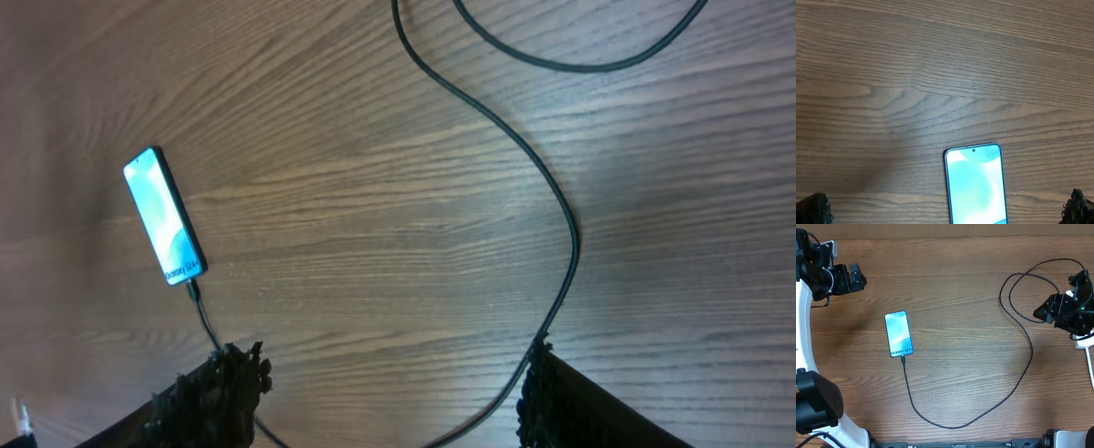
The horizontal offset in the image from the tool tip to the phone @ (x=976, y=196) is 3 cm right.
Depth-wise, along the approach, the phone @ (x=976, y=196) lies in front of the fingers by 17 cm.
